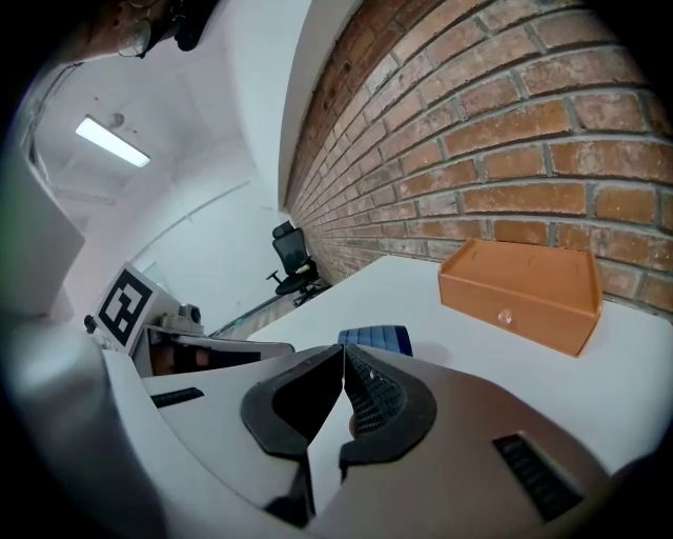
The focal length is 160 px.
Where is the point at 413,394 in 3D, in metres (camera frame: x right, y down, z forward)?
(0.028, 0.049, 0.049)

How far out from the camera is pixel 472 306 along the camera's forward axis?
8.06 inches

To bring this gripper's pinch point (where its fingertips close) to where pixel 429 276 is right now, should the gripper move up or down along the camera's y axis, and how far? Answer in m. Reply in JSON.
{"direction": "up", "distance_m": 0.030}

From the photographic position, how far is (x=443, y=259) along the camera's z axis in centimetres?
38.1

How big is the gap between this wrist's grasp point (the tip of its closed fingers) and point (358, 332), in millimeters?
105

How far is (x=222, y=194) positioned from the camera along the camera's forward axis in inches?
84.50

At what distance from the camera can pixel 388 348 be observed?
0.171 metres

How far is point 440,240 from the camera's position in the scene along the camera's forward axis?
0.363 metres

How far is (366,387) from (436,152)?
0.393m

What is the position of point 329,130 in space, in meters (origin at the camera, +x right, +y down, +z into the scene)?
(-0.050, -0.529, 0.501)

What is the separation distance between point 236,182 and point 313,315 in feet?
9.526

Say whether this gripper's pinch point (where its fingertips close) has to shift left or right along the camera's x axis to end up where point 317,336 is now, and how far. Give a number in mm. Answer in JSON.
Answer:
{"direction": "left", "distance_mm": 52}

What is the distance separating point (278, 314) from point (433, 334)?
2450mm

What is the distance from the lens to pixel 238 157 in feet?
6.946

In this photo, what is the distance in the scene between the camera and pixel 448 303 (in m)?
0.252

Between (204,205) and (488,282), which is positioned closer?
(488,282)

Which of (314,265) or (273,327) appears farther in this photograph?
(314,265)

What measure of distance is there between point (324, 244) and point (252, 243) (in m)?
1.708

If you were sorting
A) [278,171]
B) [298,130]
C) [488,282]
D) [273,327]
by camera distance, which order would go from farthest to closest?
1. [278,171]
2. [298,130]
3. [273,327]
4. [488,282]

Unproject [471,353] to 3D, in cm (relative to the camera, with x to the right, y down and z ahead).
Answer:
(17.5, 11.7, 16.5)

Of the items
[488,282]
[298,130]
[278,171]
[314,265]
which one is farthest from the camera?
[314,265]

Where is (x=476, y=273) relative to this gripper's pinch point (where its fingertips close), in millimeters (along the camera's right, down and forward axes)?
(214, -44, 96)

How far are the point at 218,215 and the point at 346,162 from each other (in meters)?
2.699

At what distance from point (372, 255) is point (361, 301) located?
0.364m

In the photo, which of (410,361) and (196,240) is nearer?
(410,361)

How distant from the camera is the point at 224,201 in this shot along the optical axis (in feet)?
7.163

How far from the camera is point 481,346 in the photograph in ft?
0.538
